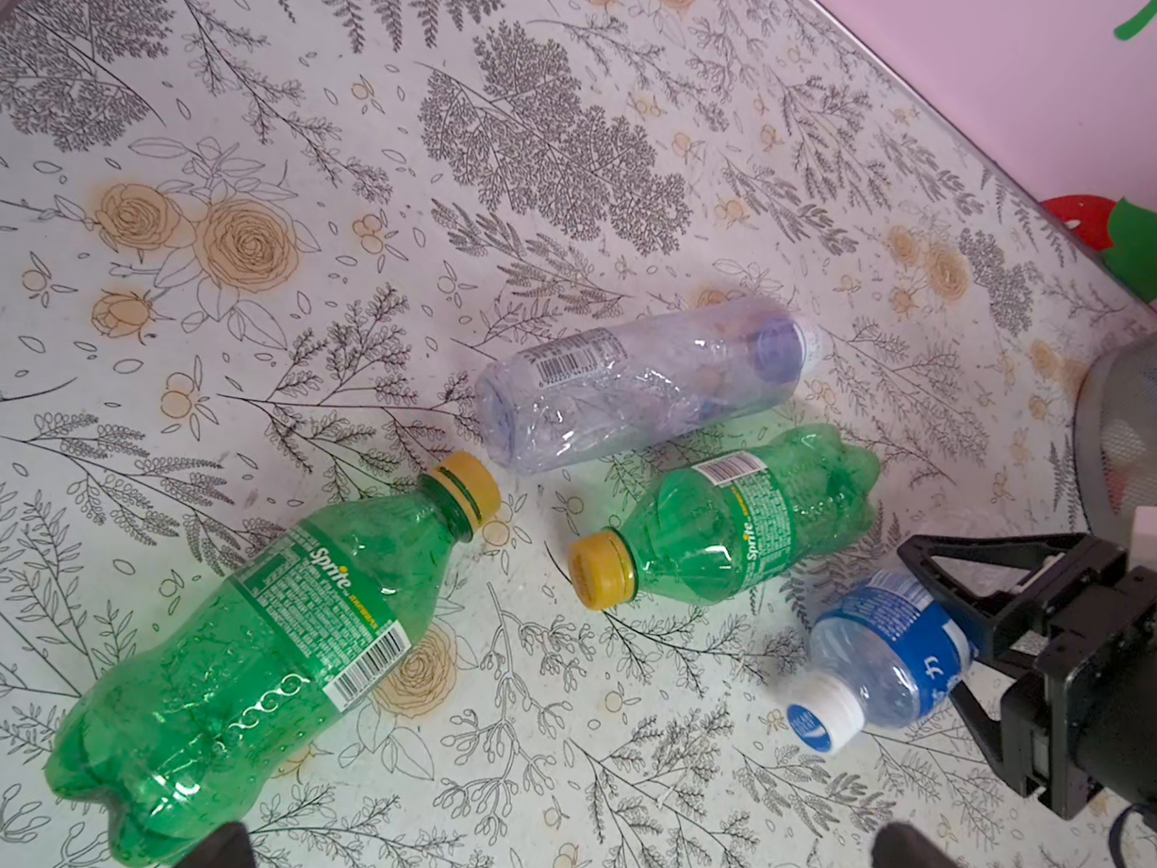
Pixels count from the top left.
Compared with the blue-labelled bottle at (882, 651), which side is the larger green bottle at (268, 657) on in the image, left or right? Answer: left
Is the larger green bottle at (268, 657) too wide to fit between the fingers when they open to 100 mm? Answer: no
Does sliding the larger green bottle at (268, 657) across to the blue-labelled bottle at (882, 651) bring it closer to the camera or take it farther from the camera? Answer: farther
